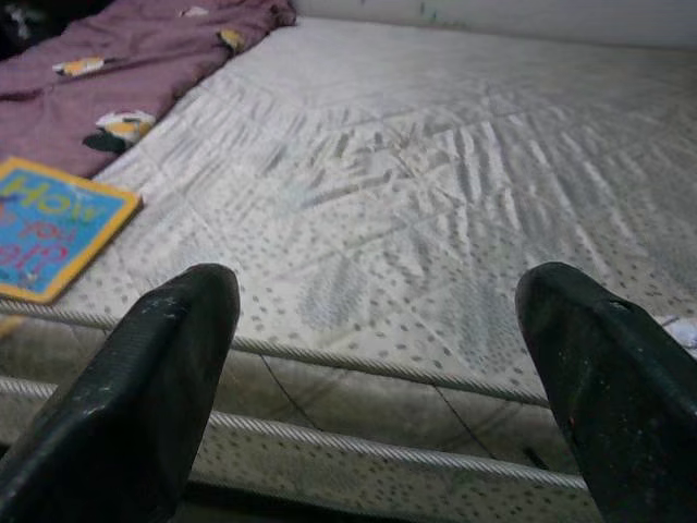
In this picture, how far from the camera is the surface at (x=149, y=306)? ~7.3 cm
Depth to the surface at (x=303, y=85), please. ~89.3 cm
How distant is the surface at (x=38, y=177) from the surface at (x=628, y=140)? ~90.5 cm
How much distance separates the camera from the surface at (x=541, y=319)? ~9.2 cm
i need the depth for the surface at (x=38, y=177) ~52.1 cm
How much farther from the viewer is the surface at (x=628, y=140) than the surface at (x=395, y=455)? ~40.5 cm
